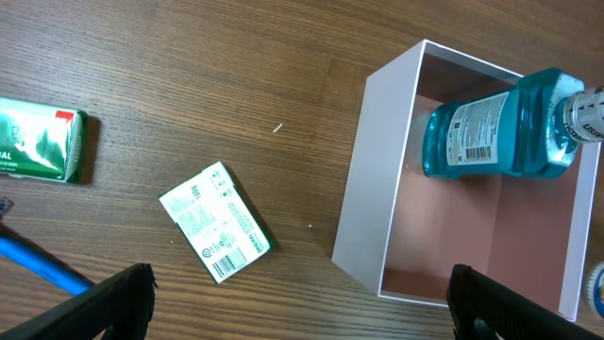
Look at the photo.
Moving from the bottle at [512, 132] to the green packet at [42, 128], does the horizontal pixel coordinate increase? no
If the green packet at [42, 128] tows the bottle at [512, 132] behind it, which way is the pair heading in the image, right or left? left
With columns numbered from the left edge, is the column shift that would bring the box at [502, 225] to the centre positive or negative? negative
